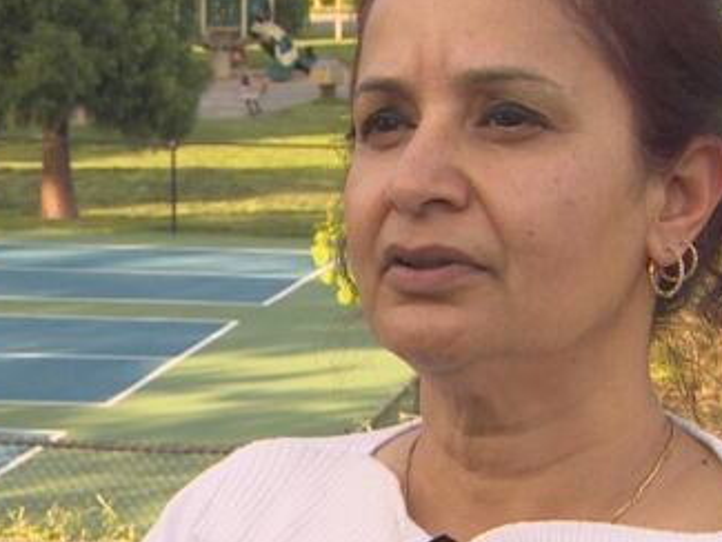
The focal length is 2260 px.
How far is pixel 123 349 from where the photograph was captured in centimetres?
1880

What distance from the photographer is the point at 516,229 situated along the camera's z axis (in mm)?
1580

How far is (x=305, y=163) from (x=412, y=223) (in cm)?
3341

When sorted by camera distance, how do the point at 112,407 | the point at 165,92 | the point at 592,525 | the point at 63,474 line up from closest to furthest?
the point at 592,525, the point at 63,474, the point at 112,407, the point at 165,92

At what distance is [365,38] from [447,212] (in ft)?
0.66

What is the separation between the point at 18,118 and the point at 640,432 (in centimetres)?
2679

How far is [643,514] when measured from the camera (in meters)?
1.62

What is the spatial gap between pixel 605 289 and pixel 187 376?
1590 centimetres

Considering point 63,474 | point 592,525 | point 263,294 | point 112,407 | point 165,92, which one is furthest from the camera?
point 165,92

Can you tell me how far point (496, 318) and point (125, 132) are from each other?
27209 millimetres

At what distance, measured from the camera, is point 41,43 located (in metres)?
27.5

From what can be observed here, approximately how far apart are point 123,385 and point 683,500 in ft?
51.1

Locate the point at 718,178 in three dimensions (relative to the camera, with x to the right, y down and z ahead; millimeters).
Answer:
(264, -68, 1697)

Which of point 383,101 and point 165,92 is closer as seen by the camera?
point 383,101

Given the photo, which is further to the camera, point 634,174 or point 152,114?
point 152,114

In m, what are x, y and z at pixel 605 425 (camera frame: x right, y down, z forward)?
(0.18, 0.11, 1.66)

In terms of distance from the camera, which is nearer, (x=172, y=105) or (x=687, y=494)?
(x=687, y=494)

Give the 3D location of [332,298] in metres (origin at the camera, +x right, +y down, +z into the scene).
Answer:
(-0.27, 0.26, 21.02)

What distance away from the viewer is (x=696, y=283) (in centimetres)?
176

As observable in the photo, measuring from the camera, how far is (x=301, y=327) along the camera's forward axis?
1951cm

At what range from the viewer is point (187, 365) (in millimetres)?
17949

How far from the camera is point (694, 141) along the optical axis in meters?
1.66

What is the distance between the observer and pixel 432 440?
1.76 m
